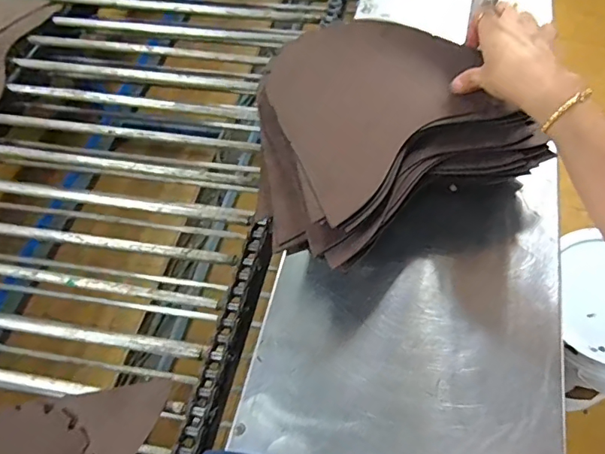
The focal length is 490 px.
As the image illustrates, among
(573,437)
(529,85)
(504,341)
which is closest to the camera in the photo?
(529,85)

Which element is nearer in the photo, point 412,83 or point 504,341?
point 504,341

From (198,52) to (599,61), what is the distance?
165.9 centimetres

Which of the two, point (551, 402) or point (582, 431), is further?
point (582, 431)

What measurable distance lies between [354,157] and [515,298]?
8.61 inches

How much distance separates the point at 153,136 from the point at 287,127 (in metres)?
0.27

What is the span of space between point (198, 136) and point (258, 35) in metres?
0.22

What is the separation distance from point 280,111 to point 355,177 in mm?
114

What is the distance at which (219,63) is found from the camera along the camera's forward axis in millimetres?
773

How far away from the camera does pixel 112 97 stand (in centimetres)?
74.8

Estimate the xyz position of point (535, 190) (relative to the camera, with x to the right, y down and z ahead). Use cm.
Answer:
(26.9, -4.2, 53.9)

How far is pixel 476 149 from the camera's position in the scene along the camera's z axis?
1.600ft

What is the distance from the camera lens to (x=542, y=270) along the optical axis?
48.7 centimetres

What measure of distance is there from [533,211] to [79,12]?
80.8cm

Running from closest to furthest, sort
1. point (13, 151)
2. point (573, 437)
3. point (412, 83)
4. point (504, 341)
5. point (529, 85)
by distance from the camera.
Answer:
point (529, 85) → point (504, 341) → point (412, 83) → point (13, 151) → point (573, 437)

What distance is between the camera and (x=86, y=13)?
0.90 m

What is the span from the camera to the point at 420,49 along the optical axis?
0.54m

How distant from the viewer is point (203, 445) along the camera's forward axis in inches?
18.06

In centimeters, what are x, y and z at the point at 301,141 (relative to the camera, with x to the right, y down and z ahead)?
(0.2, -8.3, 49.5)

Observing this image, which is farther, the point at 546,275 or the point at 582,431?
the point at 582,431

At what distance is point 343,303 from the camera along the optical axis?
501 millimetres

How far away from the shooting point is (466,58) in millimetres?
507

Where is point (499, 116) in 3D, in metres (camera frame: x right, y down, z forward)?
(0.201, -0.111, 0.486)
